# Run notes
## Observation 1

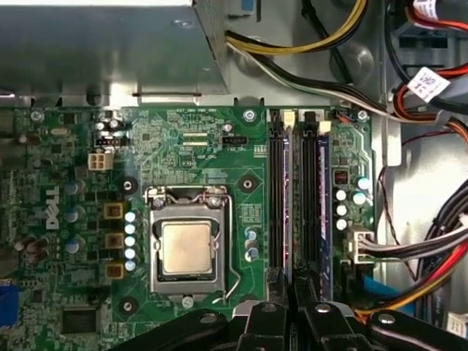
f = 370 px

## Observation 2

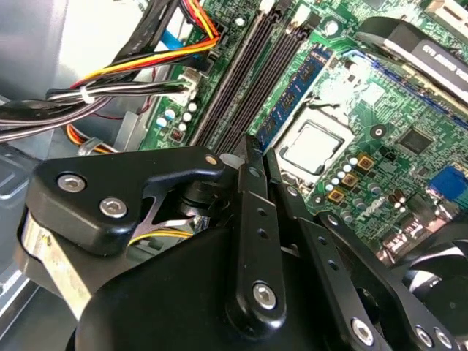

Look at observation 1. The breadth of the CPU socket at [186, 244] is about 4.5 centimeters.
